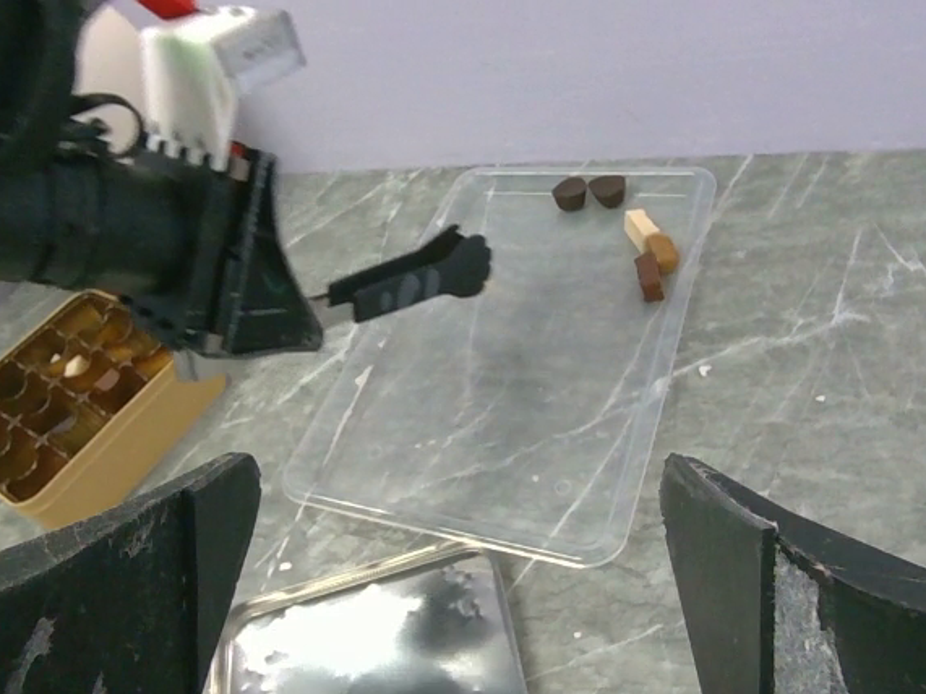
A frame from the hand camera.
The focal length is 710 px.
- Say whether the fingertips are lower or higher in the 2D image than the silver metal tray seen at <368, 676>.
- The fingertips are higher in the 2D image.
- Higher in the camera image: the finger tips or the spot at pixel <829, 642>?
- The finger tips are higher in the camera image.
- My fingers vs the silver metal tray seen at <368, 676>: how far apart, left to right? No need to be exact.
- Taken left-right from the claw, the silver metal tray seen at <368, 676> is located 0.06 meters left.
